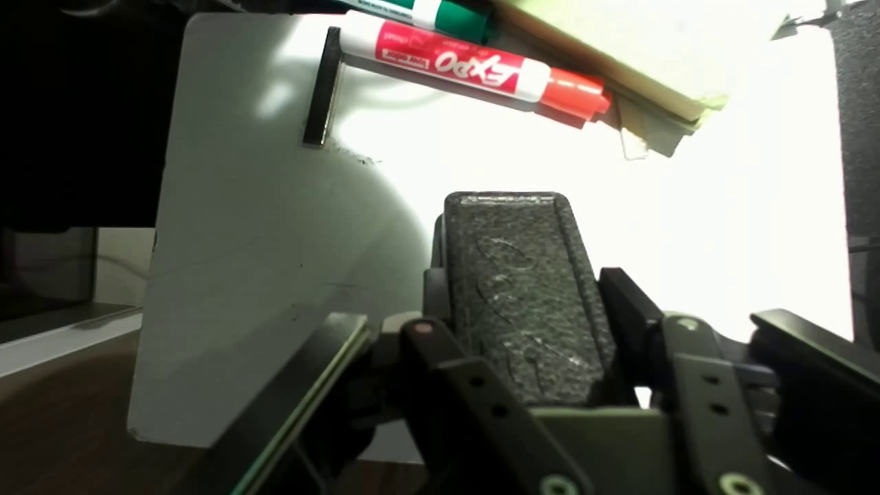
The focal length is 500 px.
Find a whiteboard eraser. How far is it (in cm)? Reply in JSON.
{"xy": [512, 248], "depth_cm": 16.7}
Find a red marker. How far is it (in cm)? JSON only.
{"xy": [474, 65], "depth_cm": 21.6}
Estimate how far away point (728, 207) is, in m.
0.21
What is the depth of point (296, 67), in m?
0.24
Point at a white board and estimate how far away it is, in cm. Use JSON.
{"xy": [240, 296], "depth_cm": 22.8}
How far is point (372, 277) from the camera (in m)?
0.22
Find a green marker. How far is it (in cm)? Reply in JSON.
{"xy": [463, 20], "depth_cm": 21.4}
